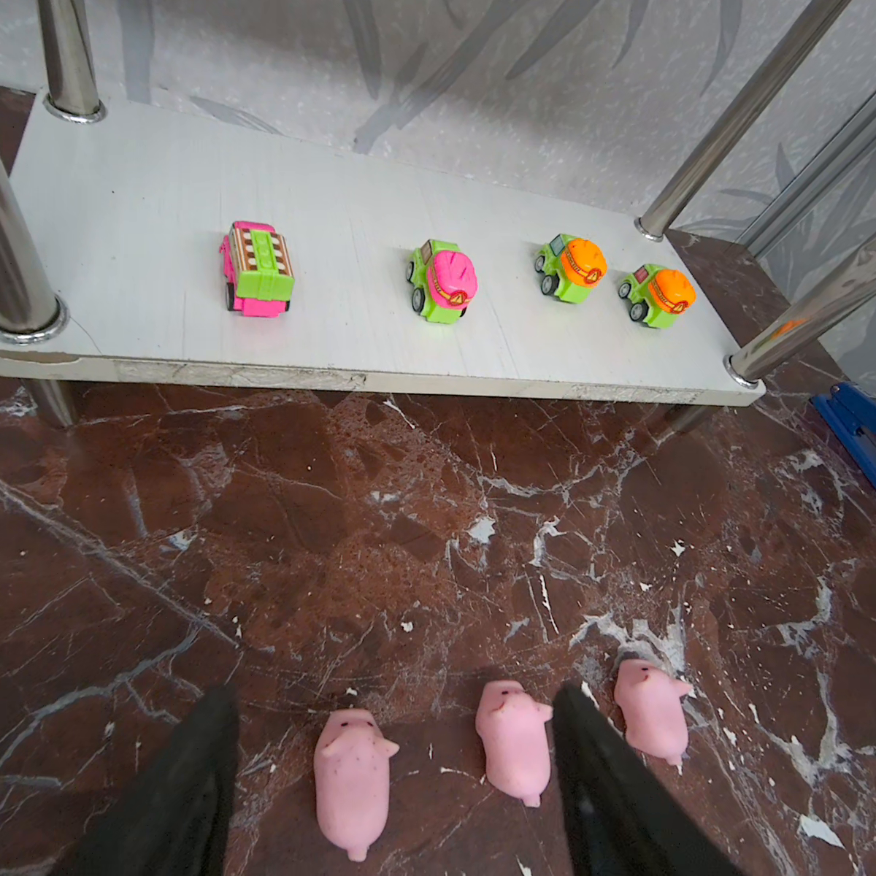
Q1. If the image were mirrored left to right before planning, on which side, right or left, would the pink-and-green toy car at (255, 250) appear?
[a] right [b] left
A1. a

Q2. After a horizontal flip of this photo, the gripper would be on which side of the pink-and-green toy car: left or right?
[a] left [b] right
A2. a

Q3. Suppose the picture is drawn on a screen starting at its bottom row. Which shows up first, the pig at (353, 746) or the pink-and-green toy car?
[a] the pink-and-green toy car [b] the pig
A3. b

